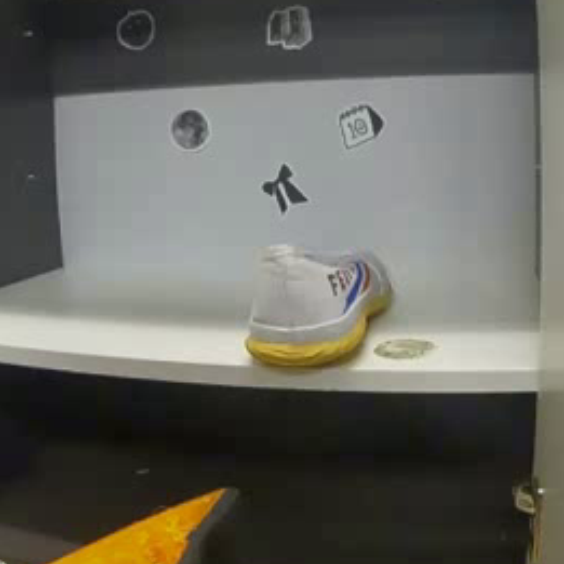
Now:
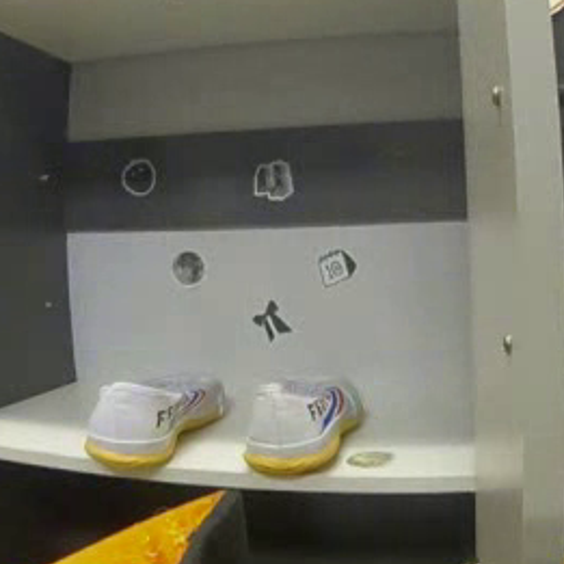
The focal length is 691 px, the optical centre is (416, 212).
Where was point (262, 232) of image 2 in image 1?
[275, 86]
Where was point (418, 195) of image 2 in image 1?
[458, 44]
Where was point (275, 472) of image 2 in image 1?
[286, 364]
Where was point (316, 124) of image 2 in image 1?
out of view
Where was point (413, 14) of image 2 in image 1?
out of view
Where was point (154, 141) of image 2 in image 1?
out of view
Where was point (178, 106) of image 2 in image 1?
out of view
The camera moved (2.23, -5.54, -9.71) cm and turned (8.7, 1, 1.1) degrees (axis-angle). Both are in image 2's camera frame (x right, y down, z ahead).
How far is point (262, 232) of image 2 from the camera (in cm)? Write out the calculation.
Same point in image 1: (275, 86)
Lens distortion: too large to triangulate
Estimated depth ~ 76.7 cm
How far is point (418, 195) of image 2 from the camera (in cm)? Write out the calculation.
Same point in image 1: (458, 44)
Lens distortion: too large to triangulate
Estimated depth ~ 76.1 cm
